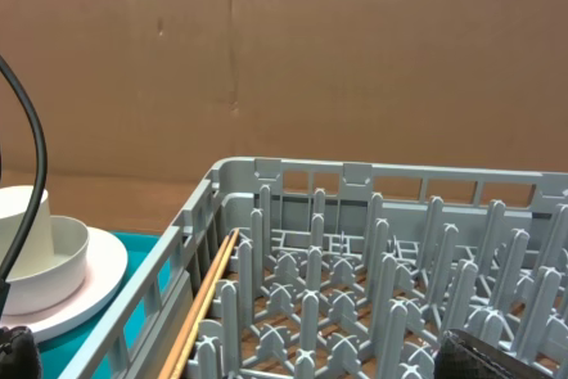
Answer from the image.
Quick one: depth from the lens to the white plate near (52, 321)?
around 35.2 cm
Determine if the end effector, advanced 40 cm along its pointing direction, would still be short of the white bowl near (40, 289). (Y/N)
N
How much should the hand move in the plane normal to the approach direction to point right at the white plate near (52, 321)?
left: 15.7 cm / down: 17.1 cm
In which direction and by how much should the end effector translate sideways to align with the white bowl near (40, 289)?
left: 17.1 cm
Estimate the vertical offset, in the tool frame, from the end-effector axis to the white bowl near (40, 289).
down: 15.1 cm
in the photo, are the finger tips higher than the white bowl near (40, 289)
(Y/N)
N
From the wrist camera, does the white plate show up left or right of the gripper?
left
